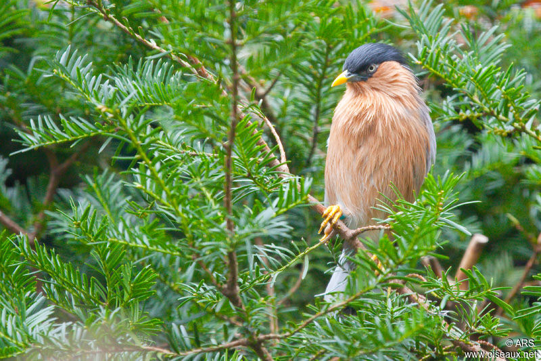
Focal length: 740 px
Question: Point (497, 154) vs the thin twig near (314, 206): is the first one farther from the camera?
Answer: Yes.

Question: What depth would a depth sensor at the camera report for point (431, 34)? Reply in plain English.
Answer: The camera is 53.5 centimeters from point (431, 34).

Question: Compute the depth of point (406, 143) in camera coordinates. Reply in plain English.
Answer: I'd estimate 61.1 centimeters.

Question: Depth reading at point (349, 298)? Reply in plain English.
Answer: Depth: 37.8 centimeters.

